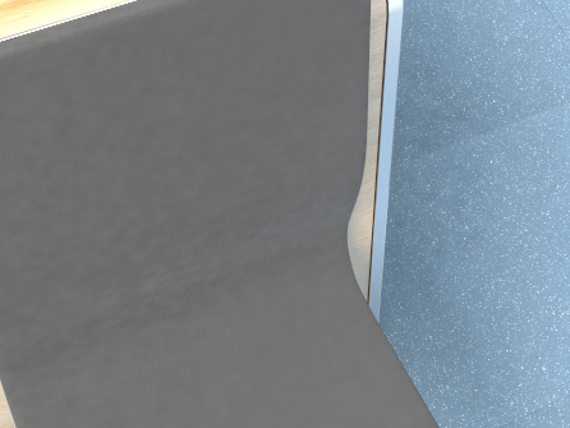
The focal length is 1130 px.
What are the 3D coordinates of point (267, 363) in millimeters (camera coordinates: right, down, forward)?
(-23, 195, 1507)

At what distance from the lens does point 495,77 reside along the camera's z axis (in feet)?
7.30

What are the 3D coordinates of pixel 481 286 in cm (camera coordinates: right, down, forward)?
(34, 13, 203)

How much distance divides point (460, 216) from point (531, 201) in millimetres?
142

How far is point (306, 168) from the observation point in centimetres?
135

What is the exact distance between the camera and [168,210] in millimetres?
1291

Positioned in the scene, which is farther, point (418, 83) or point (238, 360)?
point (418, 83)

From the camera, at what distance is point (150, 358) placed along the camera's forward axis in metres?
1.48

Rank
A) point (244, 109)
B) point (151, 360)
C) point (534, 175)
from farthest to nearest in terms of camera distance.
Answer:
point (534, 175), point (151, 360), point (244, 109)

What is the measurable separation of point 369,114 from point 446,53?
0.82 m

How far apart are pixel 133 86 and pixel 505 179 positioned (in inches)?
44.5

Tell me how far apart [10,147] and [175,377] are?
0.47 m

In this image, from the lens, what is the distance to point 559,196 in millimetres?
2132

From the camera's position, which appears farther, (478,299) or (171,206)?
(478,299)

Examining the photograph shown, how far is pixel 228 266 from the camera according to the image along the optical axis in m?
1.46

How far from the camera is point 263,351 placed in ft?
4.96

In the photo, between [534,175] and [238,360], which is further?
[534,175]

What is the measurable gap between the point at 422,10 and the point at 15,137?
1.31m

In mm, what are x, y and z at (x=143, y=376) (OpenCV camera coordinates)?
(-183, 209, 1475)

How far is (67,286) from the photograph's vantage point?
1304 millimetres

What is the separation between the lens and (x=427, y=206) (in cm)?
208

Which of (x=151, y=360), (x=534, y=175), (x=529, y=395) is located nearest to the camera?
(x=151, y=360)

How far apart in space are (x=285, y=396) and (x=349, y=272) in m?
0.20
